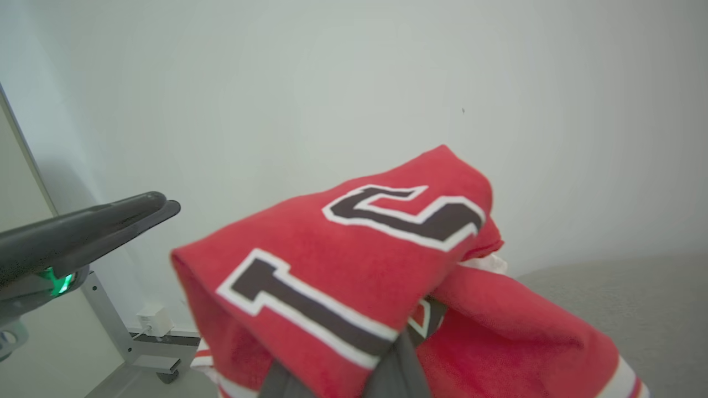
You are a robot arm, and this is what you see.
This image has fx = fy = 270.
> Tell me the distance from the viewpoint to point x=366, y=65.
50 centimeters
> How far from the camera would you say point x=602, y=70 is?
41 centimeters
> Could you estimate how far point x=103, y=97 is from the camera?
67 centimeters
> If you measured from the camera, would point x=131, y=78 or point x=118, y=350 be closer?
point x=131, y=78
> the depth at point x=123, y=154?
73 centimeters
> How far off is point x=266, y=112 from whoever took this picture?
58 centimeters
